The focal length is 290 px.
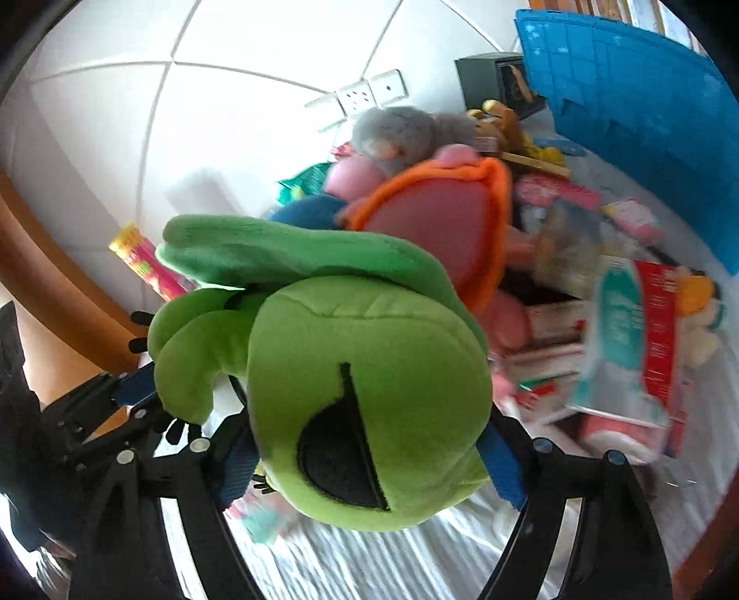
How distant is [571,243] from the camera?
14.2 centimetres

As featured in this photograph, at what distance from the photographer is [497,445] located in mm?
80

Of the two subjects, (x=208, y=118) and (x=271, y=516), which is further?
(x=208, y=118)

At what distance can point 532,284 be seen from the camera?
20.3 centimetres

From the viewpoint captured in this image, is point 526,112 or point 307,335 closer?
point 307,335

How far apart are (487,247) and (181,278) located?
564 millimetres

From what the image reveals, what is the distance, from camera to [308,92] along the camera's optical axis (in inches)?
18.37

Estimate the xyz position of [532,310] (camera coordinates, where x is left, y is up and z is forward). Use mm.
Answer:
(-123, 1, 189)

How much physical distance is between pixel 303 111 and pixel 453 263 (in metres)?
0.563

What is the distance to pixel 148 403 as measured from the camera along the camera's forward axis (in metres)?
0.113

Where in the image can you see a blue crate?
(624, 92)

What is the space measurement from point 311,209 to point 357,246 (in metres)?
0.170

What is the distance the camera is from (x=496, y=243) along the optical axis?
5.75 inches

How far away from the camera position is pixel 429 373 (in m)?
0.079

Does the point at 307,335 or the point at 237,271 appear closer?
the point at 307,335

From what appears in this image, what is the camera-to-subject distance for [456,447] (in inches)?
3.18

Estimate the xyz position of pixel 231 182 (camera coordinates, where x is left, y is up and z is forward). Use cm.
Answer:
(30.4, 28.4, 52.3)
